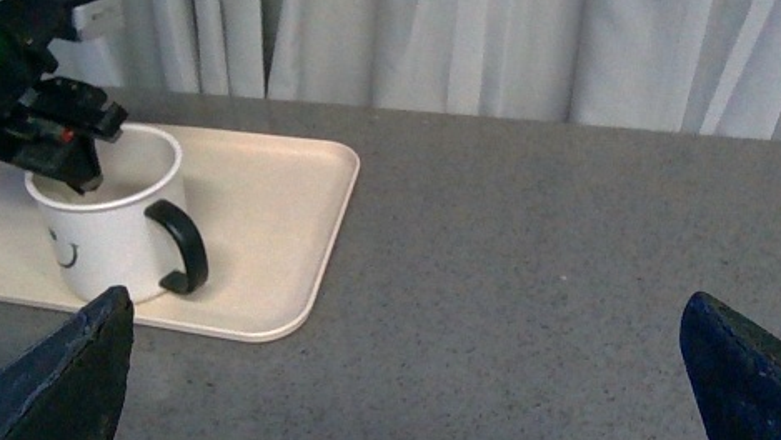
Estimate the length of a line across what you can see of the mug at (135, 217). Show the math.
Actual span: about 8.6 cm
Endpoints: (54, 251), (185, 197)
Apparent span = sqrt((185 - 54)^2 + (251 - 197)^2) = 142 px
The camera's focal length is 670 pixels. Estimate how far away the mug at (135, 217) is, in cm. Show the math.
Depth = focal length * actual span / apparent span = 670 * 8.6 / 142 = 40.6 cm
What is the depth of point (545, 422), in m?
0.357
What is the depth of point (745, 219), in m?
0.504
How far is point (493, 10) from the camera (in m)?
0.582
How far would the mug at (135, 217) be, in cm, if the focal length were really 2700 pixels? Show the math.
Depth = focal length * actual span / apparent span = 2700 * 8.6 / 142 = 163.5 cm
